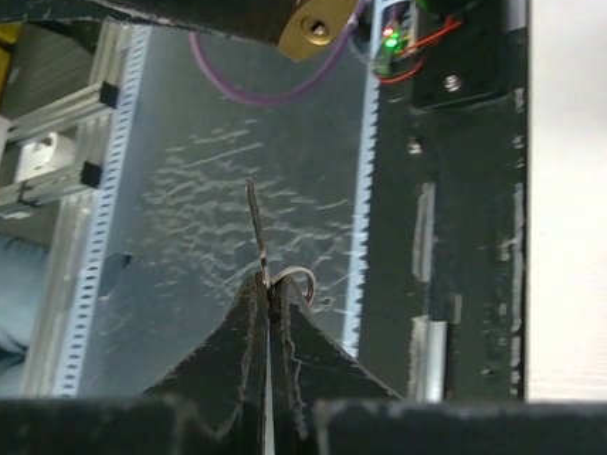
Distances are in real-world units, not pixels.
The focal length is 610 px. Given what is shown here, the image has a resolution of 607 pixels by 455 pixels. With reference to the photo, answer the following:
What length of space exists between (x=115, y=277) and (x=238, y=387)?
609mm

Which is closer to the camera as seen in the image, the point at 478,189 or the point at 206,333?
the point at 478,189

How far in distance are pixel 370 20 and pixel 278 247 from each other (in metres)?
0.21

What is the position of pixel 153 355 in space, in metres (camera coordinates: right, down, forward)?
(-0.144, 0.122, 0.582)

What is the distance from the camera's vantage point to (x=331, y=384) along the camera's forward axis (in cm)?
8.4

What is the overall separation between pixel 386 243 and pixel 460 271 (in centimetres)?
6.2

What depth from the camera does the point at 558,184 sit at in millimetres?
389

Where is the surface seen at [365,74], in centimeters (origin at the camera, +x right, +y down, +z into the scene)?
(5.1, -12.8, 51.2)

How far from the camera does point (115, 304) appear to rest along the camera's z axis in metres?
0.64

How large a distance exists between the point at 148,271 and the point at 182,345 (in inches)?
3.94

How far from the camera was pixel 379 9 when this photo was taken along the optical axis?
1.719 feet

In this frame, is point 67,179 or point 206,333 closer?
point 206,333

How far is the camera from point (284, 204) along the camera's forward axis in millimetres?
527

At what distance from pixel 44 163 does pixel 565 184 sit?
25.92 inches

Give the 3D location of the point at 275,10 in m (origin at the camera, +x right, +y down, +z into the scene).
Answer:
(-0.008, -0.064, 0.178)

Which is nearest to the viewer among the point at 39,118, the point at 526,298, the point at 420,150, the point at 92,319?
the point at 526,298

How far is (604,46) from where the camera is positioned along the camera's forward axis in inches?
15.54

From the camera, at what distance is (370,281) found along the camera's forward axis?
451 millimetres

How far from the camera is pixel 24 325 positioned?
2.799 feet

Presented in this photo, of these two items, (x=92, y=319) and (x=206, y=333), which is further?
(x=92, y=319)

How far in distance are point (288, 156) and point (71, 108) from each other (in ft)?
1.31

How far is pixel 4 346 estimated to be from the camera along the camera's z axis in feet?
2.92

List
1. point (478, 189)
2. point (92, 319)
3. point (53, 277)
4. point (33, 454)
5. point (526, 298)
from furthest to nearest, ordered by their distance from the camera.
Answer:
point (53, 277), point (92, 319), point (478, 189), point (526, 298), point (33, 454)
